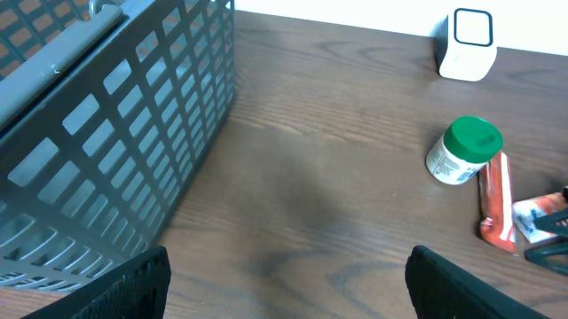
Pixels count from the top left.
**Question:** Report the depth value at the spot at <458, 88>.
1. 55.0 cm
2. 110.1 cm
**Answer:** 1. 55.0 cm

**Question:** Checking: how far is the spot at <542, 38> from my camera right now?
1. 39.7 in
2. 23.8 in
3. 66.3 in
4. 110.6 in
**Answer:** 2. 23.8 in

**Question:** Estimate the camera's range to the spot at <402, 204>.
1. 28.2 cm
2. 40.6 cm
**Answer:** 2. 40.6 cm

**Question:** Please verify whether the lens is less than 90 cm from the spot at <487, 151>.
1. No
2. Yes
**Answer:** 2. Yes

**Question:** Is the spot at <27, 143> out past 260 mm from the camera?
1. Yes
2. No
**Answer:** 2. No

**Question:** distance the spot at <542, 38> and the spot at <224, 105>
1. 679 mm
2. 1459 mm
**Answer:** 1. 679 mm

